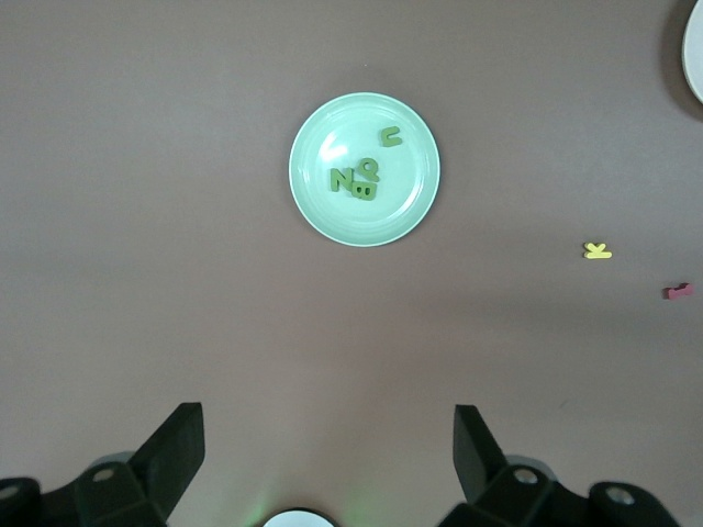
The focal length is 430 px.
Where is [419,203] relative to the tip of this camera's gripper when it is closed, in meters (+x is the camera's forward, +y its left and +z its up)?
(0.414, -0.097, 0.150)

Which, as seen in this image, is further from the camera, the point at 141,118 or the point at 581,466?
the point at 581,466

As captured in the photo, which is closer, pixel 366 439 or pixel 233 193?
pixel 233 193

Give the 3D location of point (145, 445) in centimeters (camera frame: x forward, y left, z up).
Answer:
(11.9, 5.9, -5.0)

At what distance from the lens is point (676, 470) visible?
2.165ft

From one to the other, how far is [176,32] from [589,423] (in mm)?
819

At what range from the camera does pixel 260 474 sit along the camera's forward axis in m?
0.700

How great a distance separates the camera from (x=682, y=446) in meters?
0.651

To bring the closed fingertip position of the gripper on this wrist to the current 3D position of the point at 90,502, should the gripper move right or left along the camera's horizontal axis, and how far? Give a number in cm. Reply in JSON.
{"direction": "left", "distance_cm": 4.9}

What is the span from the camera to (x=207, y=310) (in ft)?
2.108

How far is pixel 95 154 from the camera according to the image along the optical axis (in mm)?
600

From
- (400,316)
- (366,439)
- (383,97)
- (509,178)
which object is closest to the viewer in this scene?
(383,97)

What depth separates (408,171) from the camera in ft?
1.891

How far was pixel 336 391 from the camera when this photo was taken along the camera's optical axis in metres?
0.661

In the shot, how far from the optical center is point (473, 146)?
1.878 ft

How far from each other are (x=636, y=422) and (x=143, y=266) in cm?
78.5

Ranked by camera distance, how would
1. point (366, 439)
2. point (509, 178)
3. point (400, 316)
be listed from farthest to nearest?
point (366, 439) → point (400, 316) → point (509, 178)

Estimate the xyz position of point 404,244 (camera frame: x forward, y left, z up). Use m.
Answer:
(0.606, -0.071, 0.034)

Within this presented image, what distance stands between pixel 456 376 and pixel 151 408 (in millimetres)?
490

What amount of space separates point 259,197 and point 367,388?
0.329 m

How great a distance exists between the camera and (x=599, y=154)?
56.6 centimetres

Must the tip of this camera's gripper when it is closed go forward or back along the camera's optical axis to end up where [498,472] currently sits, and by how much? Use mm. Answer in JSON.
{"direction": "back", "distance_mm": 52}

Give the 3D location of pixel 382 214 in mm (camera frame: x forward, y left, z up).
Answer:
(591, -38, 74)

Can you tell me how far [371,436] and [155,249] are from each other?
439 mm

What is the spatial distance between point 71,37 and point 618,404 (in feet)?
3.085

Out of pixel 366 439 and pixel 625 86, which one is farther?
pixel 366 439

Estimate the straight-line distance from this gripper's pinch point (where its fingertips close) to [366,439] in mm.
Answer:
554
